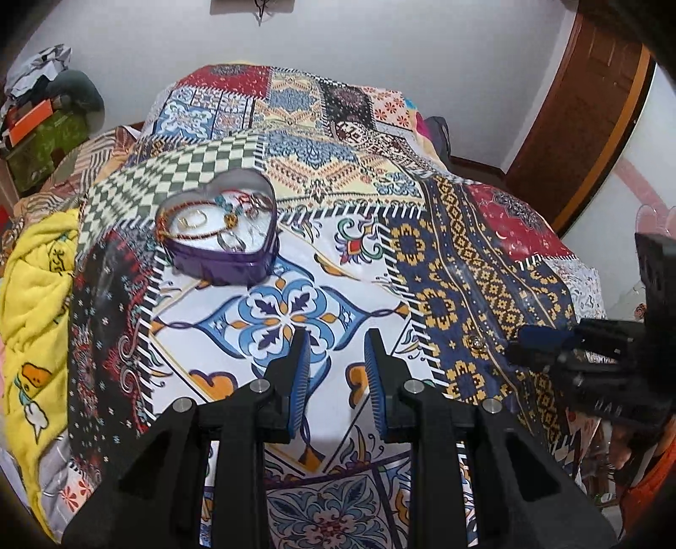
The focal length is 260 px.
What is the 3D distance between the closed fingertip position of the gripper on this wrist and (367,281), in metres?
0.086

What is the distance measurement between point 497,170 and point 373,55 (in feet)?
4.900

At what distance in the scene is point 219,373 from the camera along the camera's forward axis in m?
0.131

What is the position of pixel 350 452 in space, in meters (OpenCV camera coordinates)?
(0.006, 0.102, 0.121)

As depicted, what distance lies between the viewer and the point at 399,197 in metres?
0.254

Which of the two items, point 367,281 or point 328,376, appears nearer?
point 328,376

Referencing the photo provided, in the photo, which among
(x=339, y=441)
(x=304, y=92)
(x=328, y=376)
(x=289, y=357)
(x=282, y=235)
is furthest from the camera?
(x=304, y=92)

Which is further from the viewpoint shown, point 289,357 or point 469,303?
point 469,303

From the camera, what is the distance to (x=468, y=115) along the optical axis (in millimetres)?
1413

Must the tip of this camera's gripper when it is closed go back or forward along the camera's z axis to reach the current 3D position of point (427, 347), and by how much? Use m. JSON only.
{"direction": "forward", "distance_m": 0.053}

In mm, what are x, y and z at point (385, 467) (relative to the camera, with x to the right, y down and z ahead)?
(27, 113, 118)

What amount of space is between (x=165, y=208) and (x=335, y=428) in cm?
19.5

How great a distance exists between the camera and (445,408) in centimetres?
6.6

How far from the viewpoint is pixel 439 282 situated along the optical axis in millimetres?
234

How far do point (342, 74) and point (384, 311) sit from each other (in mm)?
1453

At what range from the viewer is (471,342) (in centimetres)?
19.7

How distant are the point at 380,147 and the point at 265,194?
44.9 centimetres

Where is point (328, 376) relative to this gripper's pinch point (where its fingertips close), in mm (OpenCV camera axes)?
(-7, 29, 21)

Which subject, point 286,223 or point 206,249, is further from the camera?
point 286,223

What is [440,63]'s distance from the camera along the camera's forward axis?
3.557ft

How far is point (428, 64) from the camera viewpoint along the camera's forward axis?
1097mm

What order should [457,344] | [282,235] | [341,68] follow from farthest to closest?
[341,68] → [282,235] → [457,344]

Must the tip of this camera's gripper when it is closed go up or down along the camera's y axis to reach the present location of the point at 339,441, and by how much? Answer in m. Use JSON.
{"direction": "down", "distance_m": 0.061}

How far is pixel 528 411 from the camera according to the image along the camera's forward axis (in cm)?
14.4

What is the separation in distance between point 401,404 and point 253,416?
0.045 meters

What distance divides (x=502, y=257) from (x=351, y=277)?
18.1cm

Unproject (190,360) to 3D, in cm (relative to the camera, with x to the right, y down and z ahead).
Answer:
(-8.9, 5.3, 13.1)
